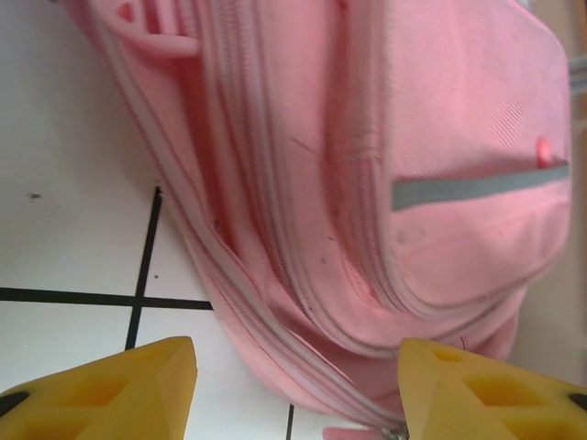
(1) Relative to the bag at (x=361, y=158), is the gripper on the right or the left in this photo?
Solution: Left
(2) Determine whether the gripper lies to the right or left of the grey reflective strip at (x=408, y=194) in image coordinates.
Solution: Left
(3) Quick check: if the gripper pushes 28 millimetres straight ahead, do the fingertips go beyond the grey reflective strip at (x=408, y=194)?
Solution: No
